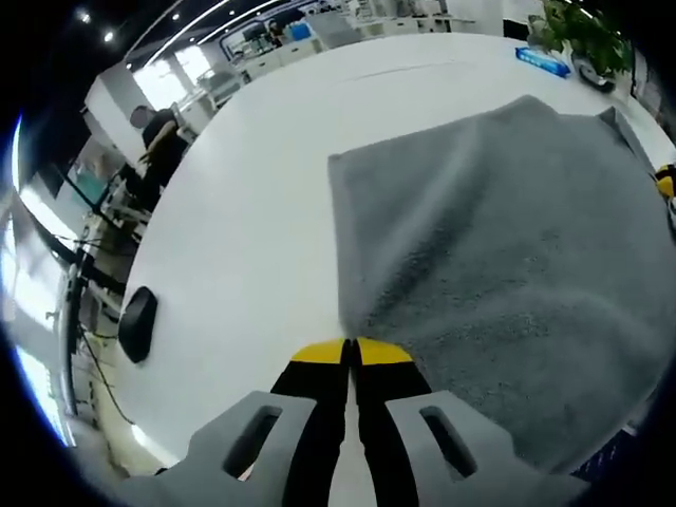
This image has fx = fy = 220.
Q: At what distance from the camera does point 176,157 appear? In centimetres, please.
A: Approx. 131.4 cm
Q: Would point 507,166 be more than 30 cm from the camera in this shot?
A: Nope
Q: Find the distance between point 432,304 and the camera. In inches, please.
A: Approx. 4.8 in
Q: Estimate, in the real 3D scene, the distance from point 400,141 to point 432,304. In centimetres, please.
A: Approx. 16.0 cm
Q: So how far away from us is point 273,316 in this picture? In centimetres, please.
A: Approx. 15.1 cm
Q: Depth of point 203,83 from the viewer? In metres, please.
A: Approx. 1.436 m
